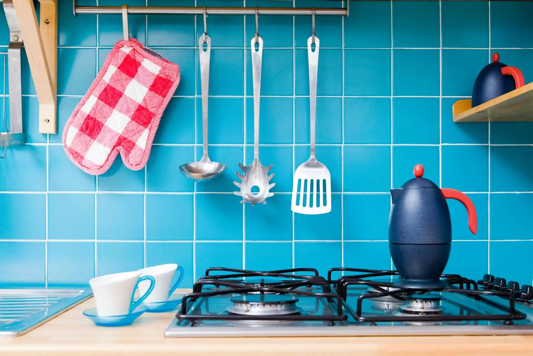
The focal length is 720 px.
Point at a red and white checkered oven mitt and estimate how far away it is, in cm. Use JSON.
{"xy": [120, 109], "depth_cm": 146.1}
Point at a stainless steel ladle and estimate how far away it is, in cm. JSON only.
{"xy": [205, 163], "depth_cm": 146.3}
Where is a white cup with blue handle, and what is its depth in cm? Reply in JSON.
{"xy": [119, 292], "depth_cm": 113.3}
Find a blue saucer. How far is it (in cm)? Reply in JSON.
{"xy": [115, 318], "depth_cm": 113.6}
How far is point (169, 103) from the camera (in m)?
1.500
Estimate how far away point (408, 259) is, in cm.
119.1
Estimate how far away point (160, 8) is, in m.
1.464
